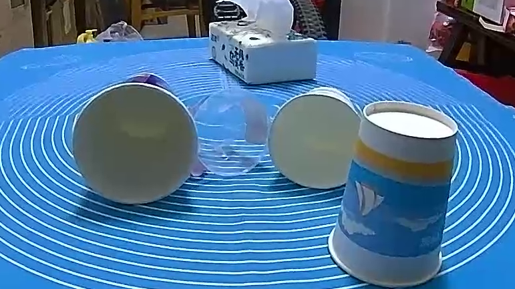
> If this photo were rotated 90 degrees clockwise, would the white paper cup at pixel x=314, y=137 be below or above the purple paper cup at pixel x=133, y=141?
Below
> Suppose an object were set at the exact midpoint of the white paper cup at pixel x=314, y=137 and the purple paper cup at pixel x=133, y=141. Would it show up left of the white paper cup at pixel x=314, y=137 in the image?
Yes
